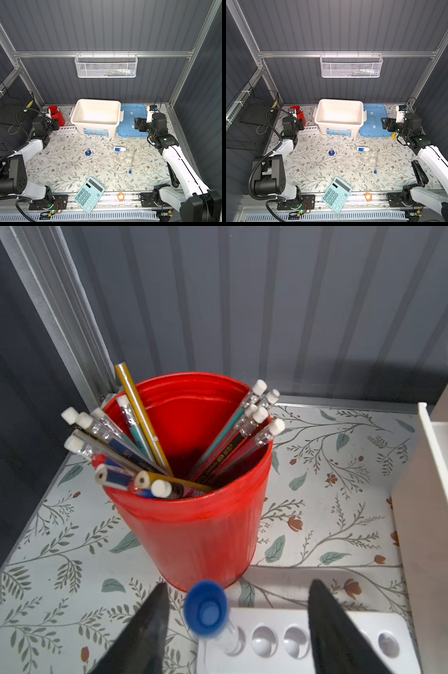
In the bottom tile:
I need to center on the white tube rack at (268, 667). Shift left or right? Right
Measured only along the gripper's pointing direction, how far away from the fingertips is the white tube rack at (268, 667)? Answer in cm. 3 centimeters
